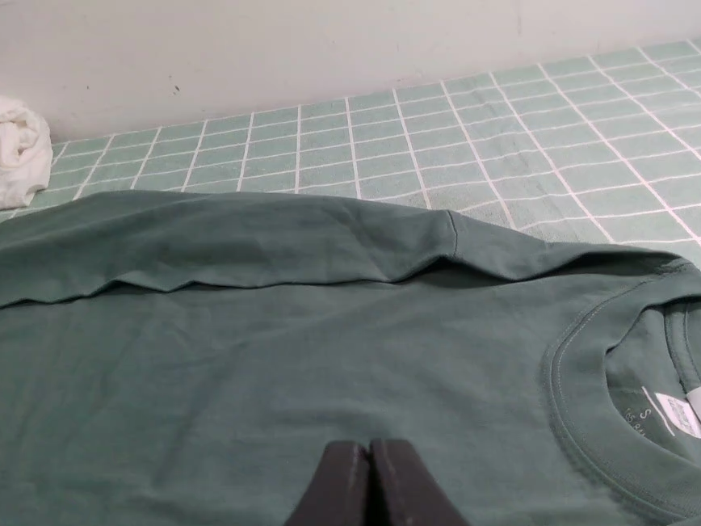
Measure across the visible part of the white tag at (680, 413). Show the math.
Physical size ≈ 2.3 cm
Edges: (667, 395), (698, 437)
Apparent size = √((698 - 667)² + (437 - 395)²) = 52 px
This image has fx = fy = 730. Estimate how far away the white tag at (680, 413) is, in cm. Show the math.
Depth = focal length × physical size / apparent size = 730 × 2.3 / 52 = 32.3 cm
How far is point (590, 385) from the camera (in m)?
0.345
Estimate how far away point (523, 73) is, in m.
0.744
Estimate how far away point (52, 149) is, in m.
0.757
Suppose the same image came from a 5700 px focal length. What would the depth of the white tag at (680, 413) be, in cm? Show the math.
Depth = focal length × physical size / apparent size = 5700 × 2.3 / 52 = 252.1 cm
